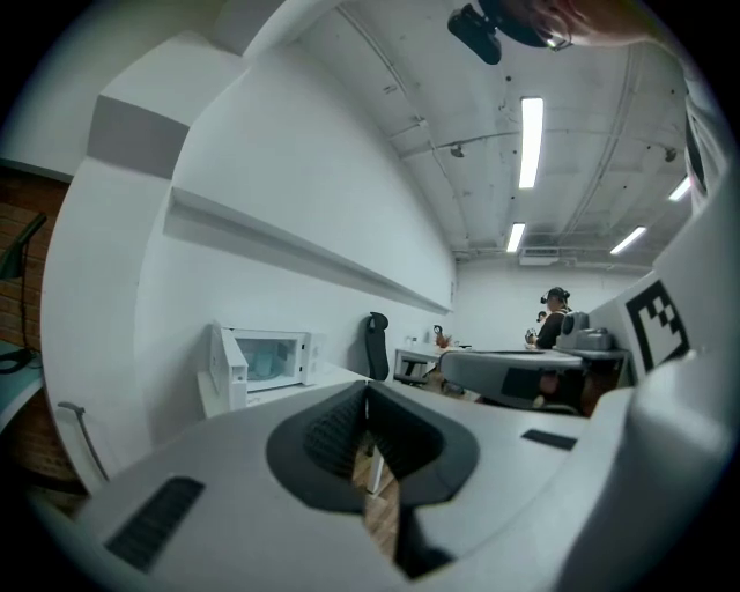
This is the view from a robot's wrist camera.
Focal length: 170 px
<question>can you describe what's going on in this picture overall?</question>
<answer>it's a wide fisheye view of a bright white room with long ceiling lights, with a dark gripper in the foreground. there are tables and an office chair along the left wall, and a person wearing headgear is standing further back. part of another person's head pokes in at the top right.</answer>
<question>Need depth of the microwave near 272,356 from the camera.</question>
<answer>0.64 meters.</answer>
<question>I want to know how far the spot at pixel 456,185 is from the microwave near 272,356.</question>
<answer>2.94 meters.</answer>
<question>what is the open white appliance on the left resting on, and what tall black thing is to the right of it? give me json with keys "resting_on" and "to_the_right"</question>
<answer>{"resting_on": "white table", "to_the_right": "black office chair"}</answer>
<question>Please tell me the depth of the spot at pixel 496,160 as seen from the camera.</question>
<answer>1.54 meters.</answer>
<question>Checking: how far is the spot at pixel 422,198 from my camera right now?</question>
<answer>2.32 meters.</answer>
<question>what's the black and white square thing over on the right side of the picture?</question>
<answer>it's a printed marker with a blocky black and white pattern, like a fiducial tag.</answer>
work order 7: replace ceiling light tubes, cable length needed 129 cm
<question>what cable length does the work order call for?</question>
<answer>the work order calls for 129 cm of cable.</answer>
